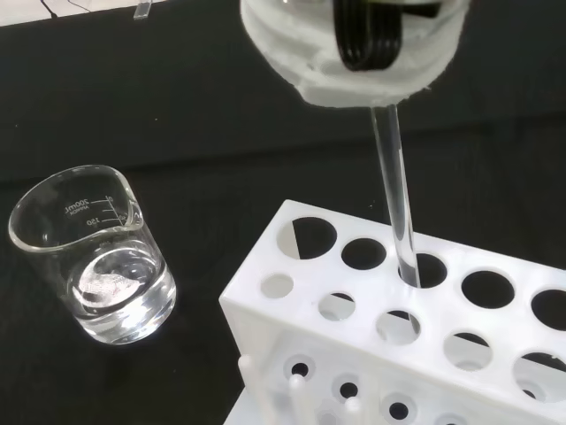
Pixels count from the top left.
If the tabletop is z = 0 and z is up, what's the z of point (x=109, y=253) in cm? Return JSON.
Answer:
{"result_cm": 7.0}
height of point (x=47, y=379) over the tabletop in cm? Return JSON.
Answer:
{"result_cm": 0.0}
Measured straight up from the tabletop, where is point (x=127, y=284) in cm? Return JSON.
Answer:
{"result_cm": 3.9}
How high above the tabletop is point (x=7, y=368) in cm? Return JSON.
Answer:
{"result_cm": 0.0}
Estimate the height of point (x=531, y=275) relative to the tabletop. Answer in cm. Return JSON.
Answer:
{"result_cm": 8.9}
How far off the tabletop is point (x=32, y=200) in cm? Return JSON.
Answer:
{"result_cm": 9.3}
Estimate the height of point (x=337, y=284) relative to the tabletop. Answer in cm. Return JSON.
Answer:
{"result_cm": 8.8}
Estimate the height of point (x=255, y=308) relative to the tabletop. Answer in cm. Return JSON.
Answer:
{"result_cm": 8.8}
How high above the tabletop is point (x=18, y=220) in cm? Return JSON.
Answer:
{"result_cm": 9.3}
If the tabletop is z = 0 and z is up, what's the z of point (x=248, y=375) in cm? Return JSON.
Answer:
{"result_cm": 5.6}
